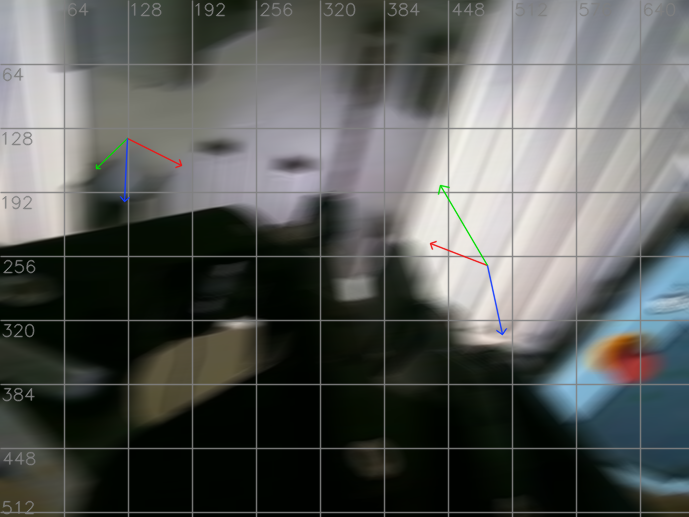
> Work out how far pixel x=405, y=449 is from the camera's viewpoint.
About 71 millimeters.
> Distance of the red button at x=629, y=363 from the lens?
About 311 millimeters.
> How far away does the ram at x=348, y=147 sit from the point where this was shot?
About 275 millimeters.
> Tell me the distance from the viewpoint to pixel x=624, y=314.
About 315 millimeters.
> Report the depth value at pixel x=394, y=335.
About 120 millimeters.
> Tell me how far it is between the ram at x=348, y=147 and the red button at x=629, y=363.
About 245 millimeters.
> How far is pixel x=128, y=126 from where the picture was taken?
About 262 millimeters.
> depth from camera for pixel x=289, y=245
About 113 millimeters.
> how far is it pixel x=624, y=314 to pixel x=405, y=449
About 309 millimeters.
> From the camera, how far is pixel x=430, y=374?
About 97 millimeters.
